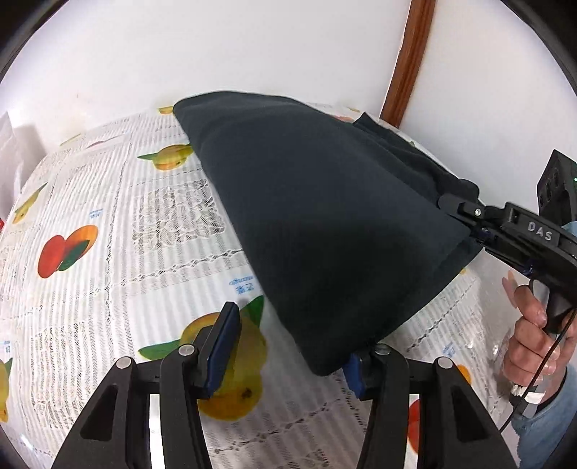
Give the depth of the desk seen at (108, 234) relative to the camera. [inches]
5.7 inches.

Tell me which of the surface at (122, 244) and the surface at (234, 434) is more distant from the lens.
The surface at (122, 244) is farther.

i need the depth for the surface at (259, 398)
[inches]
3.9 inches, roughly.

Depth estimate for the surface at (278, 356), please. [inches]
Approximately 4.6 inches.

